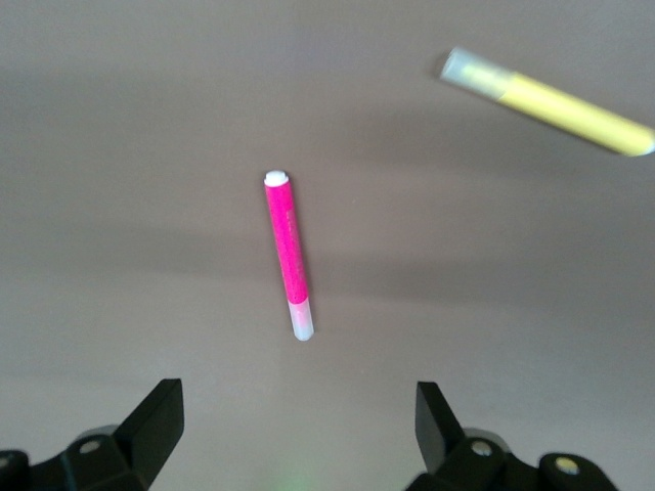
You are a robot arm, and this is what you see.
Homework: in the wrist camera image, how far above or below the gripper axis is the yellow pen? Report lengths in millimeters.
134 up
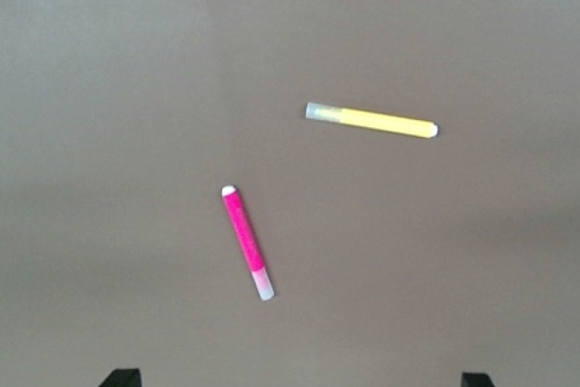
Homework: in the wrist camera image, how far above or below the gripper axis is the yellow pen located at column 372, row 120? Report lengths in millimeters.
84 up
